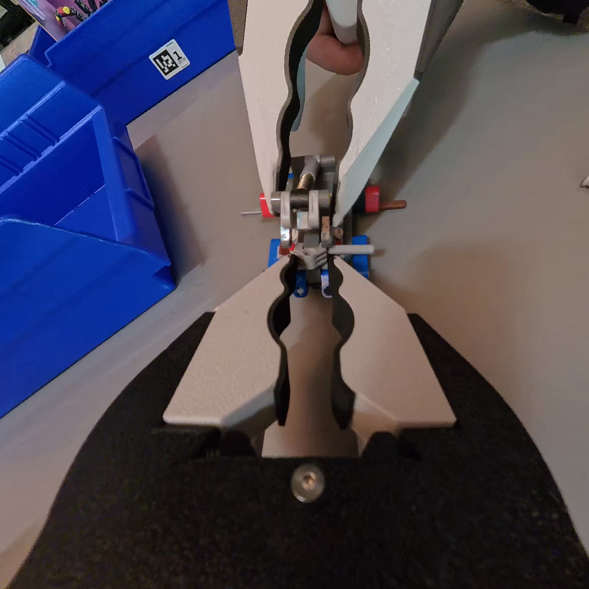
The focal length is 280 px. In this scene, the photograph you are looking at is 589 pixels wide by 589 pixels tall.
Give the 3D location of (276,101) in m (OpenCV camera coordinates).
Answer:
(-0.007, -0.080, 0.116)

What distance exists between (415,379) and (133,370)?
0.20m

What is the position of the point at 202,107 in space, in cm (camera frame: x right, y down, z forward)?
(-9.6, -19.8, 30.1)

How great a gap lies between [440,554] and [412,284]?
0.12 metres

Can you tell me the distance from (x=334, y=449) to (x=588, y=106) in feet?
0.74

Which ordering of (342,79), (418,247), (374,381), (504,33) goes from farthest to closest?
(342,79)
(504,33)
(418,247)
(374,381)

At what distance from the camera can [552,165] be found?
0.14 metres

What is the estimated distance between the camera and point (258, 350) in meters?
0.08

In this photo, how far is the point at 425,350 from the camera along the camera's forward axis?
0.08 m

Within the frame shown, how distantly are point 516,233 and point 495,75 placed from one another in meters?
0.12

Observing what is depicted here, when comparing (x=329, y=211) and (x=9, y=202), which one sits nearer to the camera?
(x=329, y=211)

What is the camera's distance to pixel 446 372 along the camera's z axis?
74mm

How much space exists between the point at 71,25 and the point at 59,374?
410 mm

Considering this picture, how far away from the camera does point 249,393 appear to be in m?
0.07

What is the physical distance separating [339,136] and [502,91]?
0.10 metres

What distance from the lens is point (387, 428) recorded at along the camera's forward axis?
0.06m

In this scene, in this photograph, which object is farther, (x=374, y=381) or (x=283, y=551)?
(x=374, y=381)

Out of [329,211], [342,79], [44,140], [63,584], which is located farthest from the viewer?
[44,140]

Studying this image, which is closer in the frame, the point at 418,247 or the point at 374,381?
the point at 374,381

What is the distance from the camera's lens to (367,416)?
0.07 metres

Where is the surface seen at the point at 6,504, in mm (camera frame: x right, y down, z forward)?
(-195, 144, 208)

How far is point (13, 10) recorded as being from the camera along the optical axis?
8.853 feet

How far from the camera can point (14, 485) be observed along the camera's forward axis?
212mm
